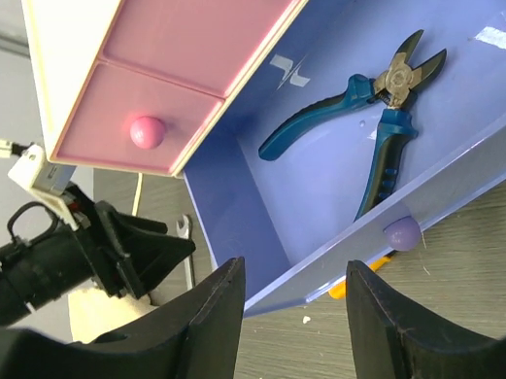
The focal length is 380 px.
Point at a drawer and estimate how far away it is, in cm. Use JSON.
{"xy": [120, 96], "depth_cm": 20.3}
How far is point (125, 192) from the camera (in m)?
0.697
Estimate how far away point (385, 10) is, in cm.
24.6
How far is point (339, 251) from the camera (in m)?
0.201
